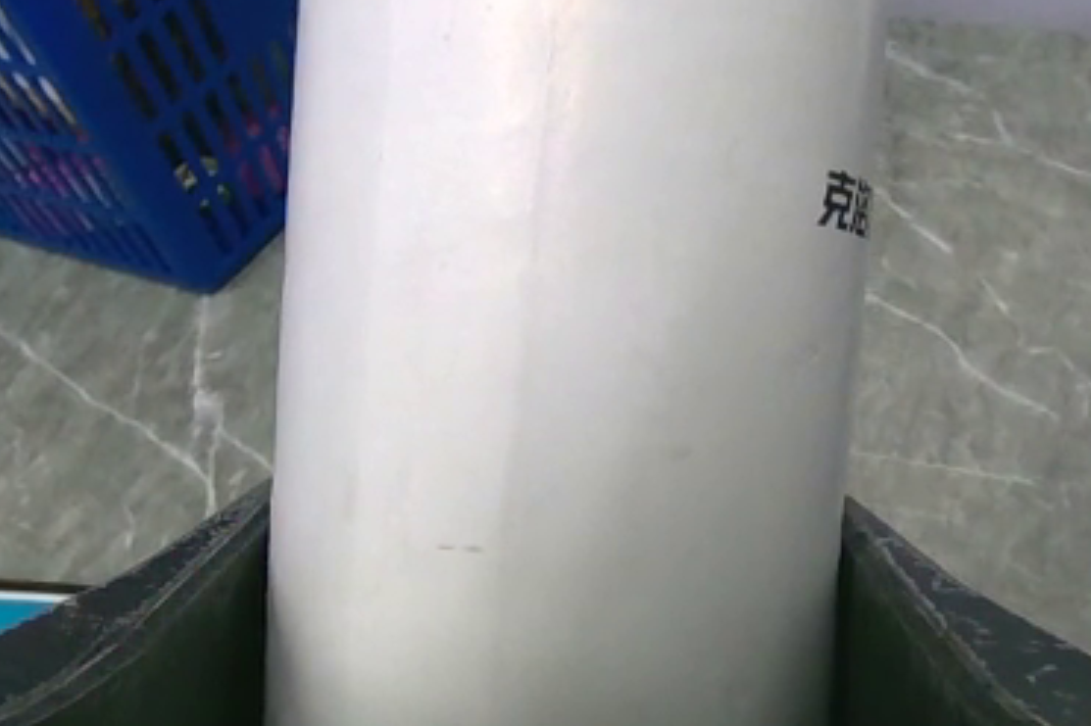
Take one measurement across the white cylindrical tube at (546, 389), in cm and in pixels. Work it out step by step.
Actual size ≈ 5.5 cm
Edge pixels: (279, 375), (849, 405)
Size in the image = sqrt((849 - 279)^2 + (405 - 375)^2) = 571 px
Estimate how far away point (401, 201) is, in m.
0.10
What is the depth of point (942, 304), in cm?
48.6
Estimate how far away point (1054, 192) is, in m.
0.52
